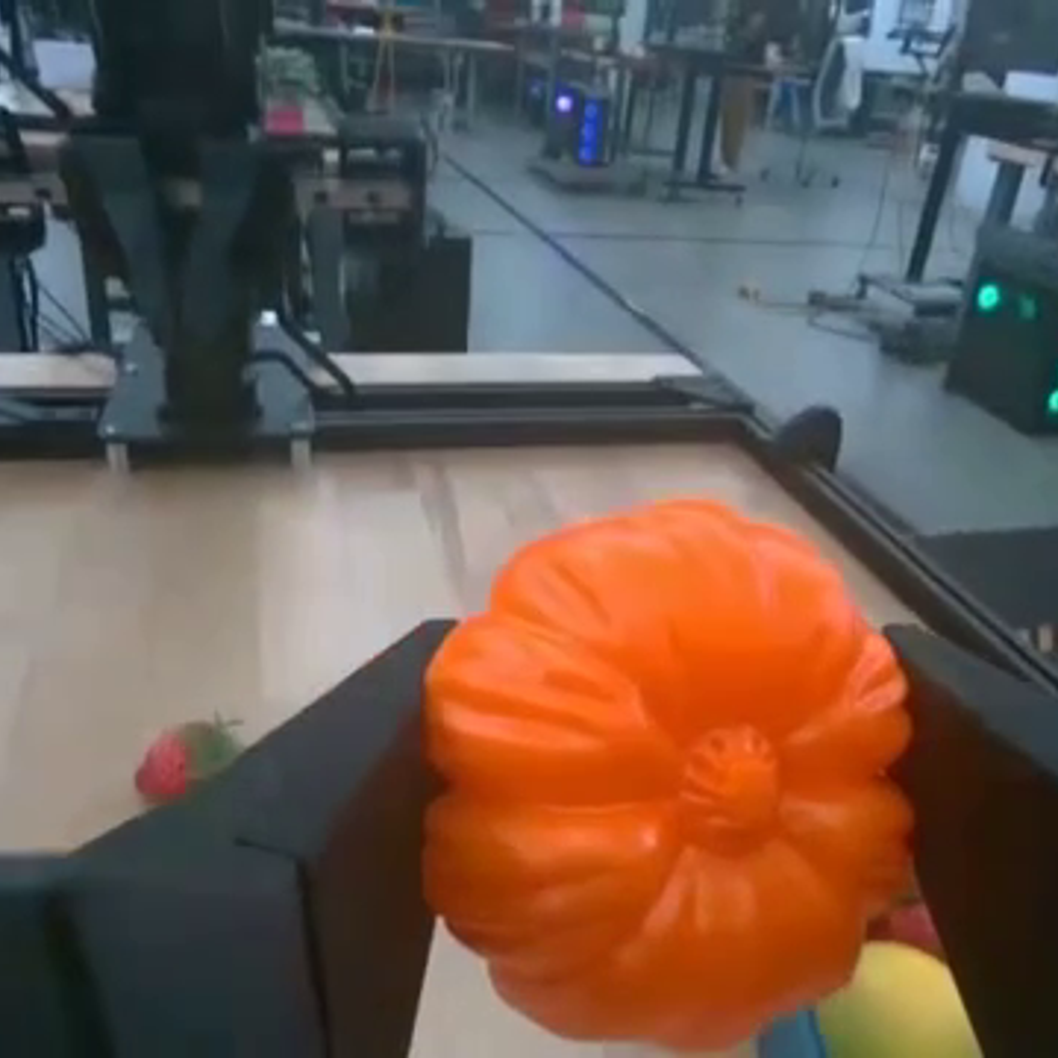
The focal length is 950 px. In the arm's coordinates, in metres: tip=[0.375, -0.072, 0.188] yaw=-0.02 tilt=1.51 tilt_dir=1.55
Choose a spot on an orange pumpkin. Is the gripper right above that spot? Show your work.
Orange pumpkin: pixel (668, 721)
Going straight down, the gripper lands at: (648, 683)
Error right in the picture ~ -0.002 m
Error up in the picture ~ -0.023 m
Picture right, in the arm's axes = (cos(yaw), sin(yaw)) = (cos(-0.02), sin(-0.02)) = (1.000, -0.020)
Picture up, in the arm's axes = (-sin(yaw), cos(yaw)) = (0.020, 1.000)
Move = error right * picture right + error up * picture up = -0.002 * (1.000, -0.020) + (-0.023) * (0.020, 1.000) = (-0.002, -0.023) m
Goal = tip + move = (0.375, -0.072) + (-0.002, -0.023) = (0.373, -0.095) m
Length of the move = sqrt((-0.002)**2 + (-0.023)**2) = 0.023 m
Lined up (within 0.02 m)? 0.023 >= 0.02, so no
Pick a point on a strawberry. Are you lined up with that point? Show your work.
Strawberry: pixel (192, 750)
Going straight down, the gripper lands at: (648, 683)
Error right in the picture ~ -0.126 m
Error up in the picture ~ 0.179 m (measured in the arm's xy plane; from this camera angle, the point appears below the landing spot)
Picture right, in the arm's axes = (cos(yaw), sin(yaw)) = (cos(-0.02), sin(-0.02)) = (1.000, -0.020)
Picture up, in the arm's axes = (-sin(yaw), cos(yaw)) = (0.020, 1.000)
Move = error right * picture right + error up * picture up = -0.126 * (1.000, -0.020) + 0.179 * (0.020, 1.000) = (-0.122, 0.182) m
Goal = tip + move = (0.375, -0.072) + (-0.122, 0.182) = (0.253, 0.110) m
Length of the move = sqrt((-0.122)**2 + 0.182**2) = 0.219 m
Lined up (within 0.02 m)? 0.219 >= 0.02, so no
